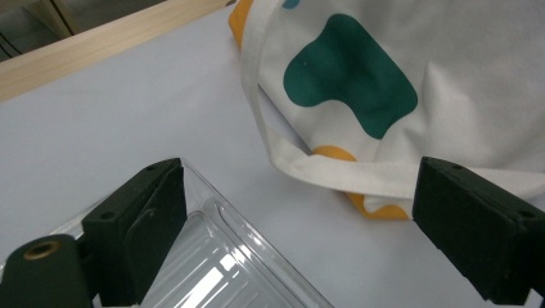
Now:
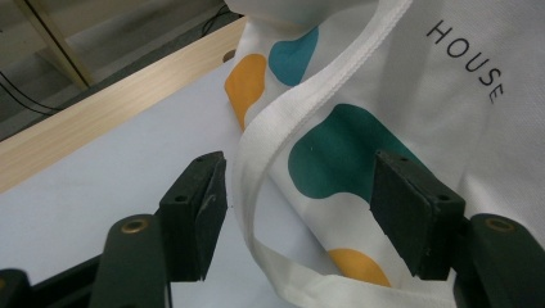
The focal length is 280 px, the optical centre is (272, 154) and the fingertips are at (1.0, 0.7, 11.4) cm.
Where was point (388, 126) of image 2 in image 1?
[371, 32]
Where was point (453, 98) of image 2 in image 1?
[423, 1]
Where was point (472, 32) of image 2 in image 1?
out of view
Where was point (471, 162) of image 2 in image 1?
[432, 51]
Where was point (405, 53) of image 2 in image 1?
out of view
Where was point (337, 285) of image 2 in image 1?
[319, 161]
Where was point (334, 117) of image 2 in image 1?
[326, 31]
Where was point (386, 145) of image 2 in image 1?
[367, 51]
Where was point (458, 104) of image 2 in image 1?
[427, 7]
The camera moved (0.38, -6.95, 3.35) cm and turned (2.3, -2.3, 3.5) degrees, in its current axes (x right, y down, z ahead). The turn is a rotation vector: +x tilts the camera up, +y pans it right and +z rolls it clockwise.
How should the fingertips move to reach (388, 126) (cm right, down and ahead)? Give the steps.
Match in image 1: (371, 32)
Lens distortion: small
Corrected for the turn = (371, 32) rotated by (-2.3, 2.3, -3.5) degrees = (375, 37)
Shift in y = 37 - 126 = -89 px
Pixels from centre = 37 - 154 = -117 px
Depth = (focal length * move down - pixels from centre * move ahead) / shift = (280 * (-6.95) - (-117) * 3.35) / (-89) = (-1946 - (-391.95)) / (-89) = -1554.05 / (-89) = 17.5 cm
Right of the camera = (x - centre x) * depth / focal length = (388 - 272) * 17.5 / 280 = 7.2 cm
Down from the camera = (y - centre y) * depth / focal length = (126 - 154) * 17.5 / 280 = -1.8 cm
From the fingertips = (right, down, depth) - fingertips = (7.2, -1.8, 17.5) - (1.0, 0.7, 11.4) = (6.2, -2.5, 6.1) cm
Between the fingers? no
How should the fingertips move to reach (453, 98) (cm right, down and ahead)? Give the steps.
Match in image 1: (423, 1)
Lens distortion: small
Corrected for the turn = (423, 1) rotated by (-2.3, 2.3, -3.5) degrees = (425, 3)
Shift in y = 3 - 98 = -95 px
Pixels from centre = 3 - 154 = -151 px
Depth = (focal length * move down - pixels from centre * move ahead) / shift = (280 * (-6.95) - (-151) * 3.35) / (-95) = (-1946 - (-505.85)) / (-95) = -1440.15 / (-95) = 15.2 cm
Right of the camera = (x - centre x) * depth / focal length = (453 - 272) * 15.2 / 280 = 9.8 cm
Down from the camera = (y - centre y) * depth / focal length = (98 - 154) * 15.2 / 280 = -3.0 cm
From the fingertips = (right, down, depth) - fingertips = (9.8, -3.0, 15.2) - (1.0, 0.7, 11.4) = (8.8, -3.7, 3.8) cm
Between the fingers? no
